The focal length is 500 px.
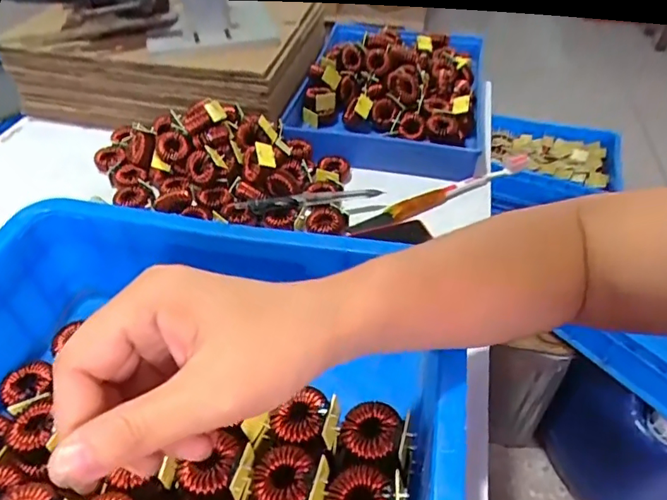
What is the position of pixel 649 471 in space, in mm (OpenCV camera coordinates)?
(498, 350, 781)

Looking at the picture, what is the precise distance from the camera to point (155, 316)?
18.3cm

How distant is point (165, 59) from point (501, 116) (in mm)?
1085

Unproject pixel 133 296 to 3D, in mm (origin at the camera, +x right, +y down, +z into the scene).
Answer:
(-74, 17, 183)

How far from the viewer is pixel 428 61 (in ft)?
2.310

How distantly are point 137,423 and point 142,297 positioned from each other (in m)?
0.045

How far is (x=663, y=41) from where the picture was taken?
1749 millimetres

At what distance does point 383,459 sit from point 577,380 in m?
0.706

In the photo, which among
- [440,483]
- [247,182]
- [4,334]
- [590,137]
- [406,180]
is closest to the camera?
[440,483]

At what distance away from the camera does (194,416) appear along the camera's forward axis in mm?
172

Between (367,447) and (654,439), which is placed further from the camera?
(654,439)

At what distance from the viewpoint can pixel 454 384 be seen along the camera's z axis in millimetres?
266

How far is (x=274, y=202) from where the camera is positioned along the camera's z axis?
19.07 inches

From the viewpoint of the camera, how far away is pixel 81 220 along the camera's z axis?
373mm

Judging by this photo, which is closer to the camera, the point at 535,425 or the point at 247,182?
the point at 247,182

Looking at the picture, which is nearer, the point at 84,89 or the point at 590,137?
the point at 84,89

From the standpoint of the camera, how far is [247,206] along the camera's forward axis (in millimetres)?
485

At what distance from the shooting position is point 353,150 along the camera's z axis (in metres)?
0.565

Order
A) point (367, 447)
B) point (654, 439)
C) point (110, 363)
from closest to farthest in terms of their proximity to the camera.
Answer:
point (110, 363), point (367, 447), point (654, 439)

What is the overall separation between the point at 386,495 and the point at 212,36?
20.48 inches

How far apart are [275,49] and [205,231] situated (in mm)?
320

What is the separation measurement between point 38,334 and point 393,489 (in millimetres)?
286

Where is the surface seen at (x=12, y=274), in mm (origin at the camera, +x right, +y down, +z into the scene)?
(-227, 18, 352)
